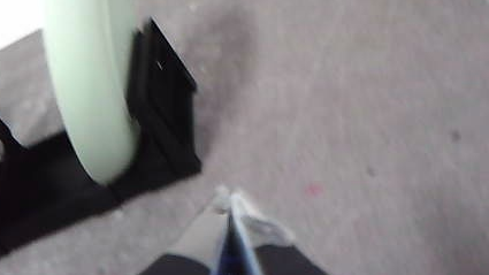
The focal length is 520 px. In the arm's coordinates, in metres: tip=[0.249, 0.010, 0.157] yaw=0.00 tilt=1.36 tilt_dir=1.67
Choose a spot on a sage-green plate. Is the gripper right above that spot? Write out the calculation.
Sage-green plate: pixel (88, 45)
Going straight down, the gripper lands: below the picture
Gap right in the picture ≈ -0.099 m
Gap up in the picture ≈ 0.180 m
Picture right, in the arm's axes = (cos(yaw), sin(yaw)) = (cos(0.00), sin(0.00)) = (1.000, 0.000)
Picture up, in the arm's axes = (-sin(yaw), cos(yaw)) = (0.000, 1.000)
Move = gap right * picture right + gap up * picture up = -0.099 * (1.000, 0.000) + 0.180 * (0.000, 1.000) = (-0.099, 0.180) m
Goal = tip + move = (0.249, 0.010) + (-0.099, 0.180) = (0.150, 0.190) m
Length of the move = sqrt((-0.099)^2 + 0.180^2) = 0.205 m
Lined up (within 0.02 m)? 0.205 >= 0.02, so no
